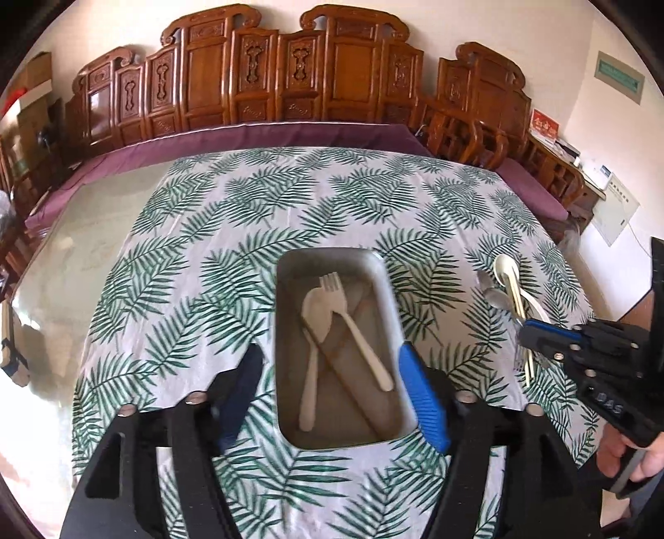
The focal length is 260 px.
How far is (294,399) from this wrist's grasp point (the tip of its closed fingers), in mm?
137

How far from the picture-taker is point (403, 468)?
0.651ft

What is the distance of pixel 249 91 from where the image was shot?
0.897m

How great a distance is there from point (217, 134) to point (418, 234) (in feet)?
3.155

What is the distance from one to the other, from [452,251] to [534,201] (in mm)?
843

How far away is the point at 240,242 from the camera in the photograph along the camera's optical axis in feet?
1.175

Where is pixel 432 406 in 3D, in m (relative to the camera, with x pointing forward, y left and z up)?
(0.081, -0.037, -0.046)

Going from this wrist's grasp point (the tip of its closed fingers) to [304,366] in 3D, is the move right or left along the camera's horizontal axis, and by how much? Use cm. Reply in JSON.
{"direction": "left", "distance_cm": 2.9}

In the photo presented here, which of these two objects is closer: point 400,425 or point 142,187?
point 400,425

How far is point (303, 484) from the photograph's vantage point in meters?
0.184

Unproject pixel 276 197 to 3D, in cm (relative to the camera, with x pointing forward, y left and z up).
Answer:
(43.2, 9.9, 15.1)

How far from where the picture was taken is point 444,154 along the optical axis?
2.795ft

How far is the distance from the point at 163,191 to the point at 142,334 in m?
0.340

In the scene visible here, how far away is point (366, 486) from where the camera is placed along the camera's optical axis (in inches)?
7.32

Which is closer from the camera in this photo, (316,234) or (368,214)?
(316,234)

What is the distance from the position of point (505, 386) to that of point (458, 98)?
1.404 m

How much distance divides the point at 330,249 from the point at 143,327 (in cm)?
26.1

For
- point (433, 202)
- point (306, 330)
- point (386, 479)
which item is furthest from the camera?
point (433, 202)

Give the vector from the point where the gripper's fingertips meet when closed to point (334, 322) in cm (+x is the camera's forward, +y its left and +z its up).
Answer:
(16.1, -0.4, -1.1)

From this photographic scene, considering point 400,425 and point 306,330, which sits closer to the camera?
point 400,425

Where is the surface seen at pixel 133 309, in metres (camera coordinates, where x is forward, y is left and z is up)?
(0.270, 0.271, -0.037)

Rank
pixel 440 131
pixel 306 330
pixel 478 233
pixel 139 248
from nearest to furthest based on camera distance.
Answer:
pixel 306 330 → pixel 139 248 → pixel 478 233 → pixel 440 131

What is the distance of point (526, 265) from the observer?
1.310 feet

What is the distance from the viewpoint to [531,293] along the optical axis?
0.356m

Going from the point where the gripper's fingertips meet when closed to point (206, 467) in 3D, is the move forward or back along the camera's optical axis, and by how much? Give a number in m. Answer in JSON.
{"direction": "back", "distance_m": 0.081}

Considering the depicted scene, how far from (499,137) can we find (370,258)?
0.814 m

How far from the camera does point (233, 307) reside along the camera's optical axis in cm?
29.3
